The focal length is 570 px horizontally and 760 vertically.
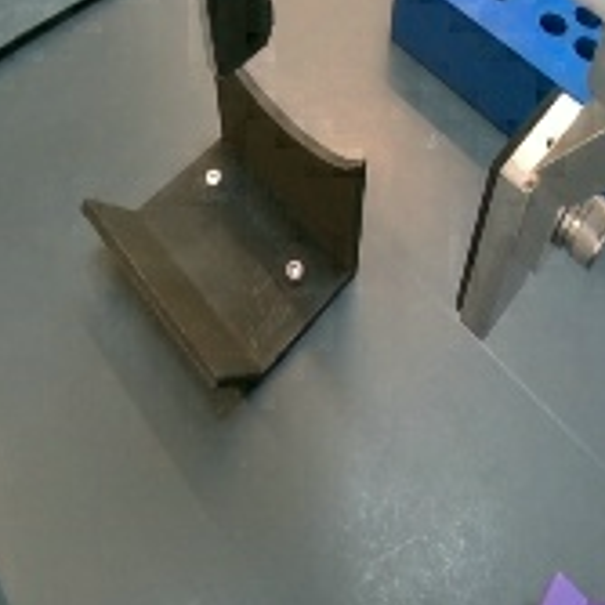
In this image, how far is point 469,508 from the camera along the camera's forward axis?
285mm

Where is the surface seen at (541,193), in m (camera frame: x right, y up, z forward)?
(0.045, 0.015, 0.103)

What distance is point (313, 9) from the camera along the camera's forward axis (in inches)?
17.69

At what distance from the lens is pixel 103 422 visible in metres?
0.307

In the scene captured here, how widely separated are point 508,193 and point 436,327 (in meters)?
0.225

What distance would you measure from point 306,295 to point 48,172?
0.621 feet

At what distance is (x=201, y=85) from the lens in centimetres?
41.3

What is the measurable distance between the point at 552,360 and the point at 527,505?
0.068m

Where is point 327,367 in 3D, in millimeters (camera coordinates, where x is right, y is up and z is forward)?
(14, -27, 318)

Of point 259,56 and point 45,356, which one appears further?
point 259,56

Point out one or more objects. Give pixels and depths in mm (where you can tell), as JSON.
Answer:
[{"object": "fixture", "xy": [237, 244], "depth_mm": 345}, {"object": "board", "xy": [548, 77]}]

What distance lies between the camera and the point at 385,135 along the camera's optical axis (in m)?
0.391

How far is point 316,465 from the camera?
29.6 centimetres

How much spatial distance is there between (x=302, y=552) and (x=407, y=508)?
0.055 meters

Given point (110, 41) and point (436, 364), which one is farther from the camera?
point (110, 41)

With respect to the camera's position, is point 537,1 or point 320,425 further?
point 537,1

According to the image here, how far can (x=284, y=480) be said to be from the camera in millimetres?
292

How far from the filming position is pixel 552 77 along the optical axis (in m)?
0.341
